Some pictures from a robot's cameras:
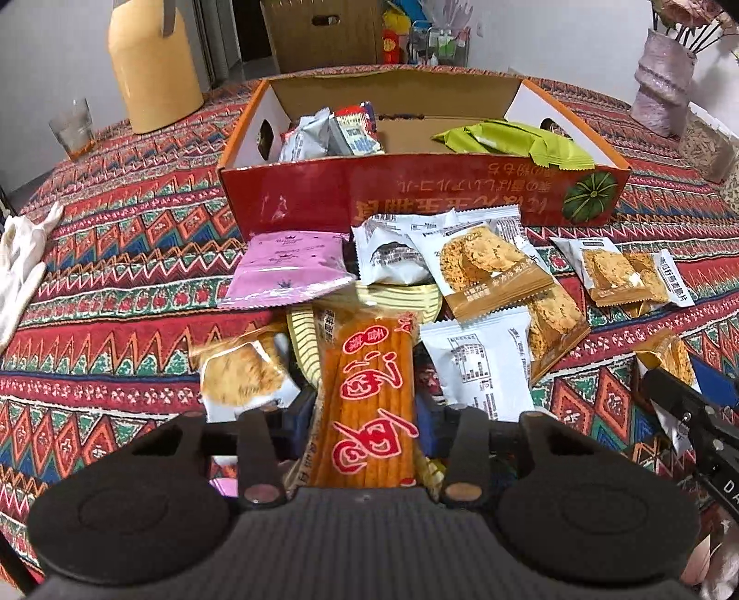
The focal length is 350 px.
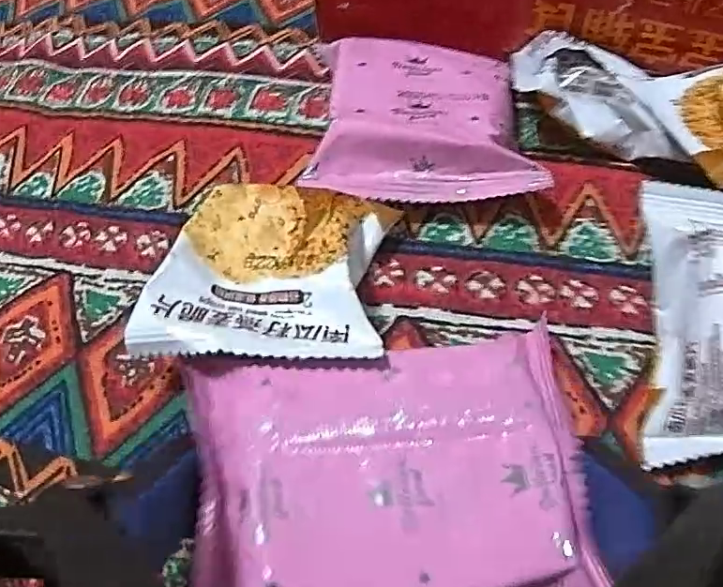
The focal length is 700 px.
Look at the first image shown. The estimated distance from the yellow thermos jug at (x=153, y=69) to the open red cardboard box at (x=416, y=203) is 48.7 cm.
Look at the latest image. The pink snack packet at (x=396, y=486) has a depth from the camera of 13.5 cm.
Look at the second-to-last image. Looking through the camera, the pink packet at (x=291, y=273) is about 18.9 cm away.
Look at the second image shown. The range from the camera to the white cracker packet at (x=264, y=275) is 17.8 cm.
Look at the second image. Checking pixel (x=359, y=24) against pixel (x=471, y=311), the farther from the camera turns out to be pixel (x=359, y=24).
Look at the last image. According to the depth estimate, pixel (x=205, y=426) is 14.8 cm from the camera.
